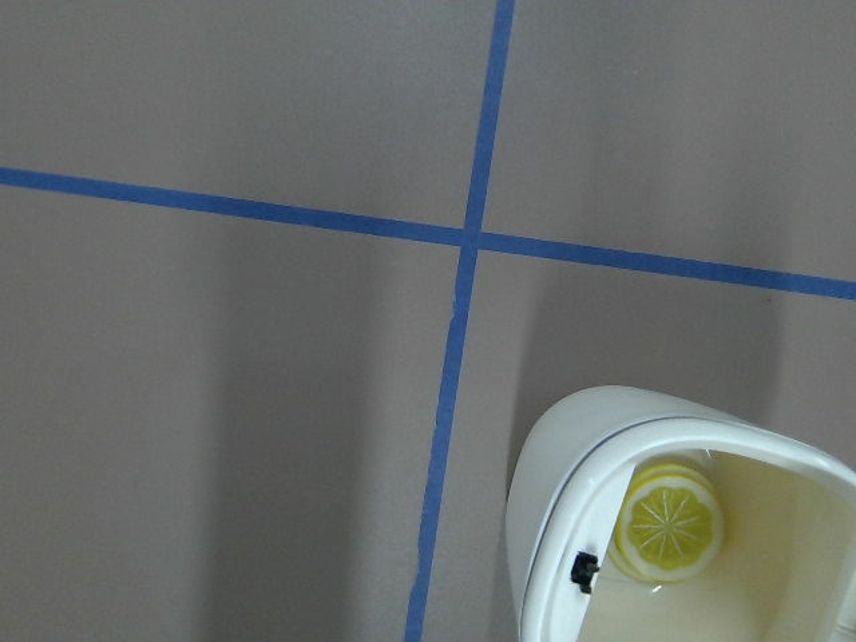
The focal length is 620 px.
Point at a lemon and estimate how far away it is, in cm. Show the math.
Position in the image: (673, 518)
Edges: (653, 584), (689, 467)
Span in the image = sqrt((689 - 653)**2 + (584 - 467)**2) = 122 px
Actual span ~ 6.8 cm
Distance = focal length * actual span / span in the image = 620 * 6.8 / 122 = 34.6 cm
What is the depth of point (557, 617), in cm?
22.5
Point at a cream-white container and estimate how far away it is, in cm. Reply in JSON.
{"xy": [589, 443], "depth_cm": 23.6}
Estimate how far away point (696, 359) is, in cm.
35.2
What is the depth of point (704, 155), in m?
0.35
